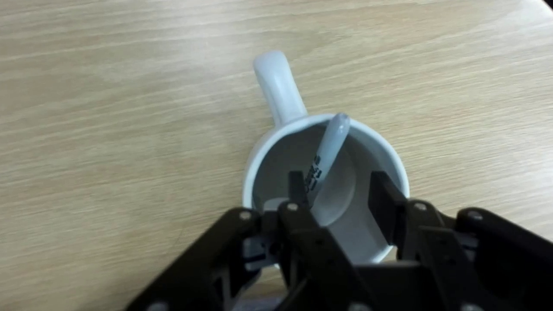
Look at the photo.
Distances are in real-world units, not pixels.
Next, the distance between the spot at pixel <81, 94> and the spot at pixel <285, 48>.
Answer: 16.7cm
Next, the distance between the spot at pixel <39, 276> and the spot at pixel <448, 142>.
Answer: 35.3cm
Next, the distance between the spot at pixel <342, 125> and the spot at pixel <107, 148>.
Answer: 19.9cm
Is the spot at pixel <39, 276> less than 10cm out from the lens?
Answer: nope
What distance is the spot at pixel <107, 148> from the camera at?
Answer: 25.4cm
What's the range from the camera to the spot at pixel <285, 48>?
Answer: 26.2cm
